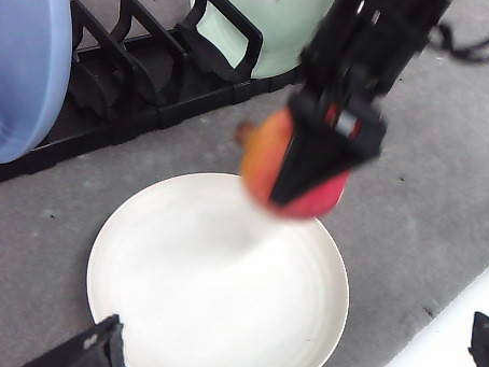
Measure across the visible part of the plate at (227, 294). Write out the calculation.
Physical size ≈ 20.1 cm
Edges: (101, 230), (328, 355)
Size in the image = √((328 - 101)² + (355 - 230)²) = 259 px
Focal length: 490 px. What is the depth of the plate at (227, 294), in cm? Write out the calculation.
Distance = focal length × physical size / size in the image = 490 × 20.1 / 259 = 38.0 cm
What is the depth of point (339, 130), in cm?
30.1
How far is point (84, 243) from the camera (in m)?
0.395
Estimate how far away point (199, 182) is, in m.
0.437
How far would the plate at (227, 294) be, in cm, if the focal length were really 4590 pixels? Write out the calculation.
Distance = focal length × physical size / size in the image = 4590 × 20.1 / 259 = 356.2 cm
